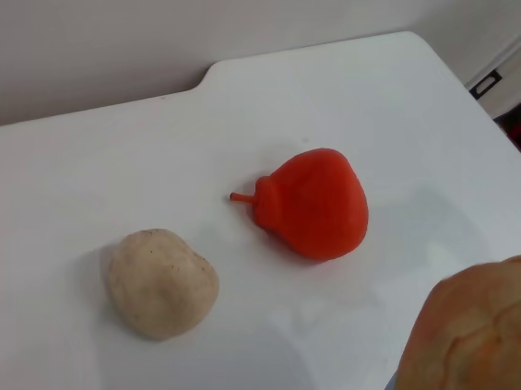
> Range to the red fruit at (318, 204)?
39.4 cm
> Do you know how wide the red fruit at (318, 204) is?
7.5 cm
